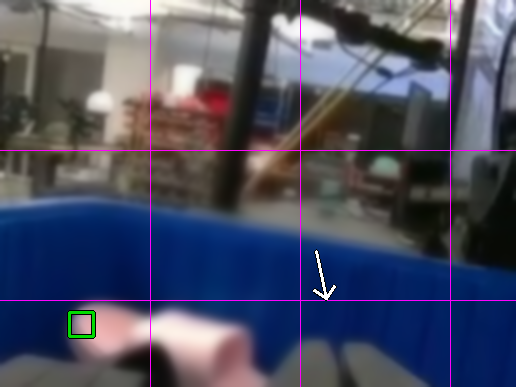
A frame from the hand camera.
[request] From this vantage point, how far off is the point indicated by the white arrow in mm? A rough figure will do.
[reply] approx. 607 millimetres
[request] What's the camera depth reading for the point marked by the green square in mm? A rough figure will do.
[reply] approx. 573 millimetres
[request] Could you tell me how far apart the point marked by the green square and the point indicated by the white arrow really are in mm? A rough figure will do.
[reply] approx. 192 millimetres
